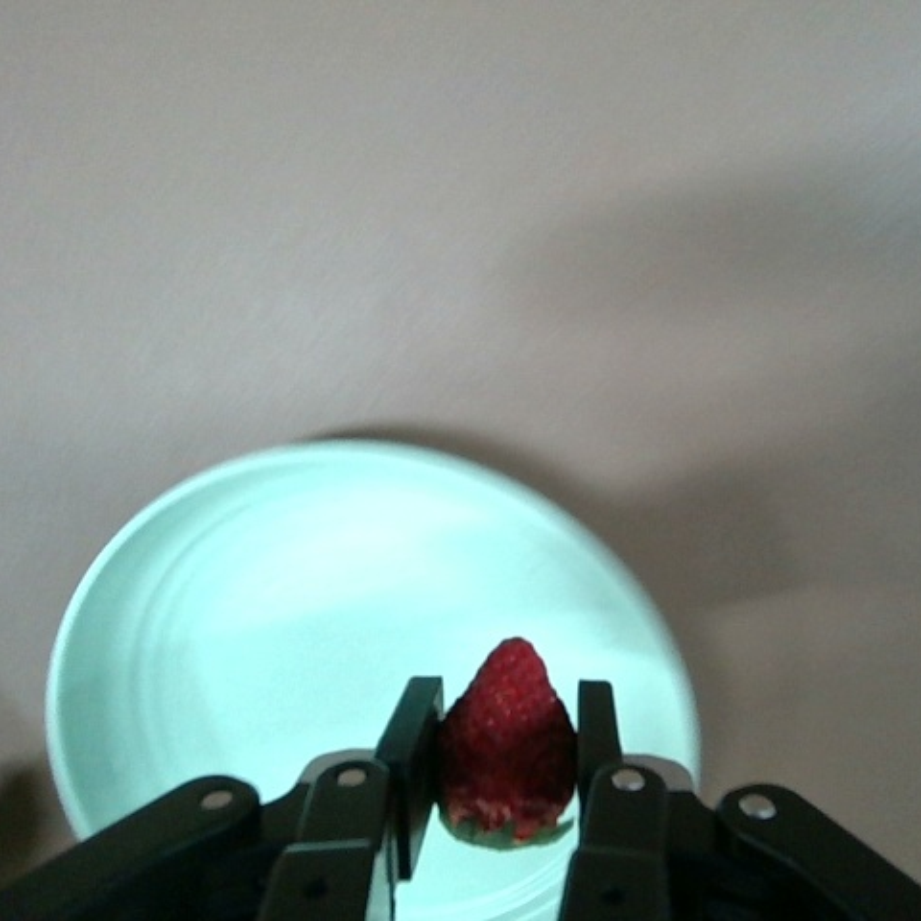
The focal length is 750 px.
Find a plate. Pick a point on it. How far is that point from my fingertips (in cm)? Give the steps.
Where the fingertips would meet: pixel (508, 749), depth ≈ 16.4 cm
Plate: pixel (244, 634), depth ≈ 24.0 cm
Ahead = object depth - fingertip depth = 24.0 - 16.4 = 7.6 cm
Right of the fingertips ≈ -9.0 cm
Down from the fingertips ≈ -0.9 cm
Straight-line distance = sqrt(ahead^2 + right^2 + down^2) = sqrt(7.6^2 + (-9.0)^2 + (-0.9)^2) = 11.8 cm
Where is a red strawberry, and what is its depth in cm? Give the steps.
Location: (507, 733)
Edge pixels: (506, 639), (506, 845)
Apparent span = 845 - 639 = 206 px
Actual span ≈ 3.9 cm
Depth = focal length * actual span / apparent span = 750 * 3.9 / 206 = 14.2 cm
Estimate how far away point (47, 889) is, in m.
0.092
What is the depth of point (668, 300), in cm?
21.4
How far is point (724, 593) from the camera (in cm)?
23.5
